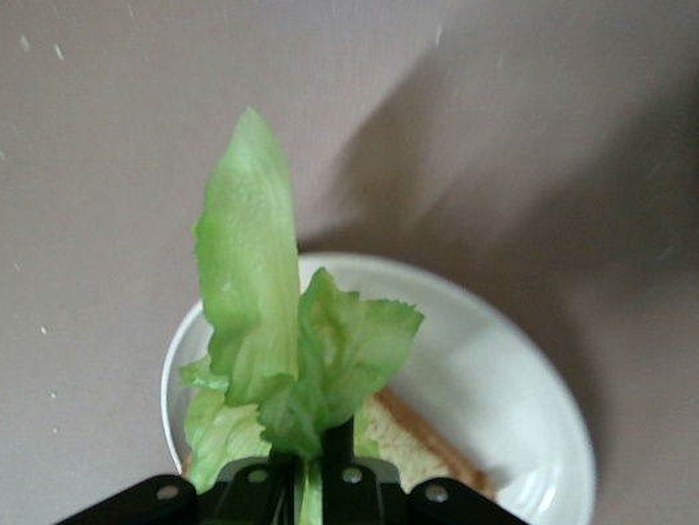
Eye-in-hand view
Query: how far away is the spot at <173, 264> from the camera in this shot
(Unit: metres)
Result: 0.257 metres
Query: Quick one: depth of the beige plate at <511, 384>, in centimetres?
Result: 21.0 centimetres
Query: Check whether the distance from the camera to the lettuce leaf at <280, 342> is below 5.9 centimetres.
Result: no
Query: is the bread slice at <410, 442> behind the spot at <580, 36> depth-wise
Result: yes
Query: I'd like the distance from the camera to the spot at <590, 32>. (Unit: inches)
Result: 6.6 inches
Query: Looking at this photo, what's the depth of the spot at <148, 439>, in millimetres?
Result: 310 millimetres
